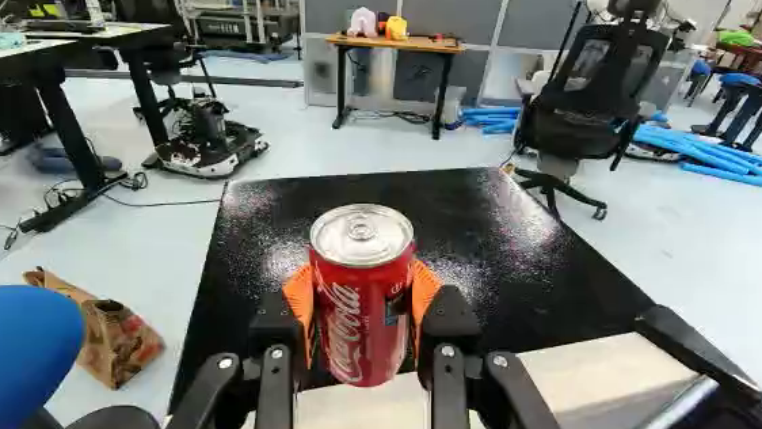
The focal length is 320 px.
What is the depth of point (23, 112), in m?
2.357
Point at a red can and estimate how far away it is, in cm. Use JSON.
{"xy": [361, 315], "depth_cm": 16.7}
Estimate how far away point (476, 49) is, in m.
2.807
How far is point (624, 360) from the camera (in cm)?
28.0
